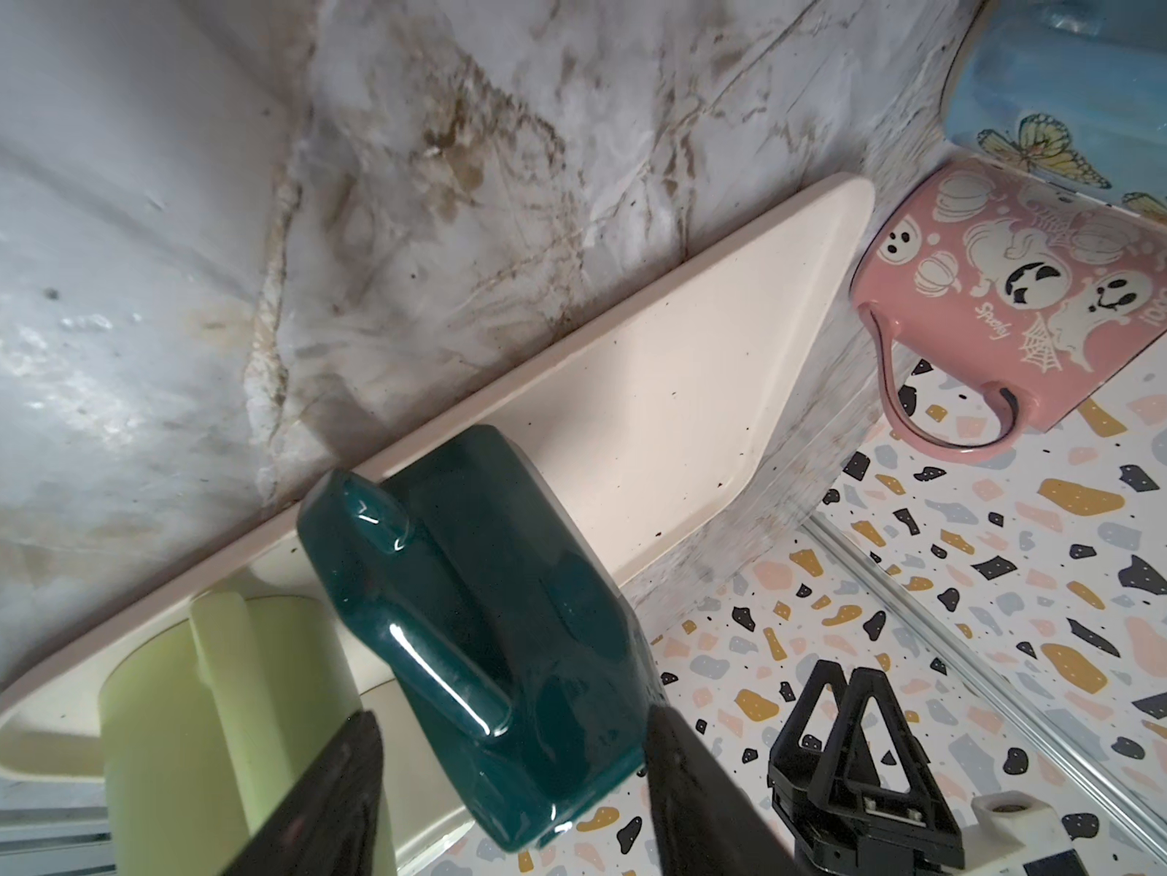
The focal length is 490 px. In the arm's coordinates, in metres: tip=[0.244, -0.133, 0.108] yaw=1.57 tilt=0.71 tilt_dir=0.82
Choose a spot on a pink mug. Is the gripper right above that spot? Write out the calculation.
Pink mug: pixel (1024, 284)
Spot straight below the gripper: (331, 398)
Error right in the image: about 0.295 m
Error up in the image: about -0.027 m, after correcting for the viewing angle (in raw pixels, the point is above the landing spot)
Image right, in the arm's axes = (cos(yaw), sin(yaw)) = (cos(1.57), sin(1.57)) = (0.001, 1.000)
Image up, in the arm's axes = (-sin(yaw), cos(yaw)) = (-1.000, 0.001)
Move = error right * image right + error up * image up = 0.295 * (0.001, 1.000) + (-0.027) * (-1.000, 0.001) = (0.027, 0.295) m
New position = tip + move = (0.244, -0.133) + (0.027, 0.295) = (0.271, 0.162) m
Distance to move = sqrt(0.027^2 + 0.295^2) = 0.296 m
Lined up (within 0.02 m)? 0.296 >= 0.02, so no
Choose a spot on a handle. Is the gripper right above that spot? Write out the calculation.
Handle: pixel (931, 445)
Spot straight below the gripper: (331, 398)
Error right in the image: about 0.256 m
Error up in the image: about -0.089 m
Image right, in the arm's axes = (cos(yaw), sin(yaw)) = (cos(1.57), sin(1.57)) = (0.001, 1.000)
Image up, in the arm's axes = (-sin(yaw), cos(yaw)) = (-1.000, 0.001)
Move = error right * image right + error up * image up = 0.256 * (0.001, 1.000) + (-0.089) * (-1.000, 0.001) = (0.089, 0.256) m
New position = tip + move = (0.244, -0.133) + (0.089, 0.256) = (0.333, 0.123) m
Distance to move = sqrt(0.089^2 + 0.256^2) = 0.271 m
Lined up (within 0.02 m)? 0.271 >= 0.02, so no
